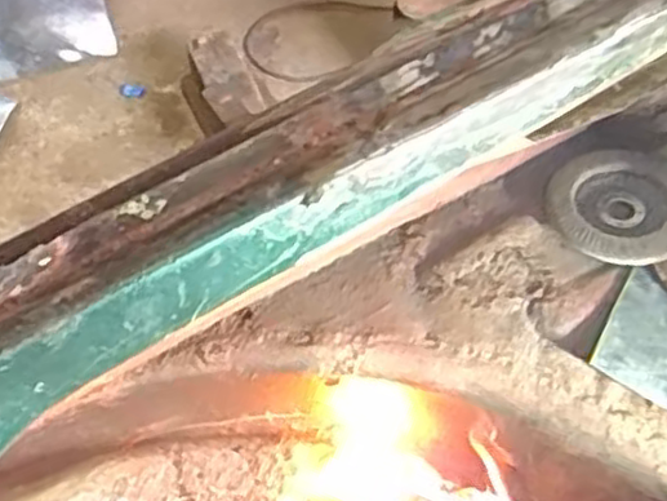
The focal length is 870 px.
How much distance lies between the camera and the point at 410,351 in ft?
1.655

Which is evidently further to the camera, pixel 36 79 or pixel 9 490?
pixel 36 79

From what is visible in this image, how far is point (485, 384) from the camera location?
0.499m

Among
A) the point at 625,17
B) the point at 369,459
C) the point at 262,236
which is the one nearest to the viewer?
the point at 262,236

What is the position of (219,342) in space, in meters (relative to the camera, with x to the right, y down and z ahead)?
(-0.066, 0.053, 0.500)

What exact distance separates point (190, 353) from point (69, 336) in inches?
10.28

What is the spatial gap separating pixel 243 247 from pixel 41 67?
1687mm

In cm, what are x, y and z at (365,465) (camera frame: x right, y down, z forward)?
(2.1, 14.2, 58.4)

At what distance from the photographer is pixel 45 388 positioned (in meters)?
0.247

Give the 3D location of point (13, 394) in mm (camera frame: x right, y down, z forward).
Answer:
(-90, 40, 239)

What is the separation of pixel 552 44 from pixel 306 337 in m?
0.260

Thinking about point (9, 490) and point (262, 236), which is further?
point (9, 490)

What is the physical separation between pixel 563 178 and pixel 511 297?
3.57 inches

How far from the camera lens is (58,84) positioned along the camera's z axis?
5.808ft

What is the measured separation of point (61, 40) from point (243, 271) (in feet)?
5.342

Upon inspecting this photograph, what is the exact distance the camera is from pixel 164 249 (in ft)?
0.805

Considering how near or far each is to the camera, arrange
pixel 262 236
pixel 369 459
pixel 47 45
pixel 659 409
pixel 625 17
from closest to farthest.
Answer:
1. pixel 262 236
2. pixel 625 17
3. pixel 659 409
4. pixel 369 459
5. pixel 47 45

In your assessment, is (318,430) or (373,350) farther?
(318,430)

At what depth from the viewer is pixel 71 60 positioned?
1777 mm

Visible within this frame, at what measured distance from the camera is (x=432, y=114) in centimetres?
27.6

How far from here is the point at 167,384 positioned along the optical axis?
1.645 ft

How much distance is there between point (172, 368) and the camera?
494mm

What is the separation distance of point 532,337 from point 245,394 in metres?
0.173
